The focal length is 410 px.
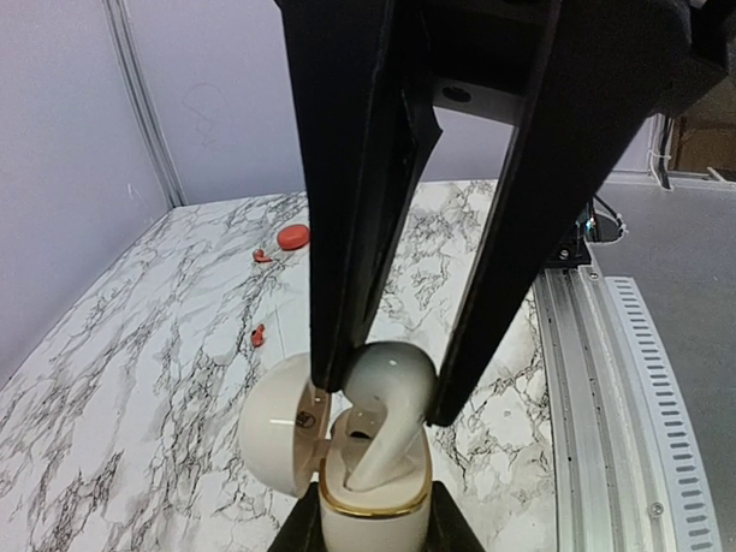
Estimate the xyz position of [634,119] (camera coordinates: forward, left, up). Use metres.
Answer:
(0.043, -0.035, 0.021)

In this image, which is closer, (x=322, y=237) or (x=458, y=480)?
(x=322, y=237)

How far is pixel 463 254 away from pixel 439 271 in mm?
44

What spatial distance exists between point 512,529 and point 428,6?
11.17 inches

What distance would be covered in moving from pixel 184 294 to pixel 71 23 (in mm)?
598

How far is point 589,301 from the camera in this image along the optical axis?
387 mm

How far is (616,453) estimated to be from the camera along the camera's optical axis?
0.248 metres

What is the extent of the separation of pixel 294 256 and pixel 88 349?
1.064ft

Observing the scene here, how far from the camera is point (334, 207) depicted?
6.1cm

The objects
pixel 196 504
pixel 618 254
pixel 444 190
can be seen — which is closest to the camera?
pixel 196 504

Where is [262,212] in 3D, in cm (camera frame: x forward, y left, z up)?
(70.6, 18.8, 11.4)

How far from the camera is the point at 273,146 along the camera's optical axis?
0.767 meters

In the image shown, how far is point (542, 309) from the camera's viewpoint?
39.2 centimetres

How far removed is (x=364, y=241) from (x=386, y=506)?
1.85 inches

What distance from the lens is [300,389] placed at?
7.6 centimetres

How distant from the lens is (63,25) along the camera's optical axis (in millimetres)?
513

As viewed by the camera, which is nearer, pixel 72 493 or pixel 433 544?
pixel 433 544

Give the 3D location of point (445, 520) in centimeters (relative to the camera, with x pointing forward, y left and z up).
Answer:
(7.0, -1.5, -4.9)

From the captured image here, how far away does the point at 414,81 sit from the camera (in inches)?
2.90

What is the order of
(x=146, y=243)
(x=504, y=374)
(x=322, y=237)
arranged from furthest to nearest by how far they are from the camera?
(x=146, y=243) > (x=504, y=374) > (x=322, y=237)

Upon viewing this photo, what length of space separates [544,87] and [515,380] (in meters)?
0.319

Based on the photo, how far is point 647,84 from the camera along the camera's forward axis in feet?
0.132

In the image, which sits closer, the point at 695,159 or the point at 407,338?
the point at 407,338
